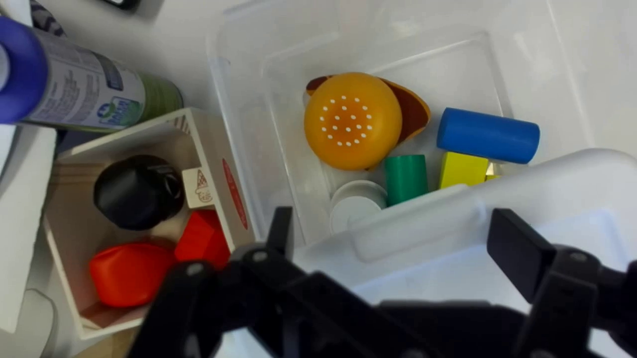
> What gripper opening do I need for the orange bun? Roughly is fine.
7 cm
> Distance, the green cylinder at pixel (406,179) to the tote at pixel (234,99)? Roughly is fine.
13 cm
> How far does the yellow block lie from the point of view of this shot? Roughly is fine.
26 cm
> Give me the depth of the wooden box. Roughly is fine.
25 cm
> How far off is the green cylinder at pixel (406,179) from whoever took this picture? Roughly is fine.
25 cm
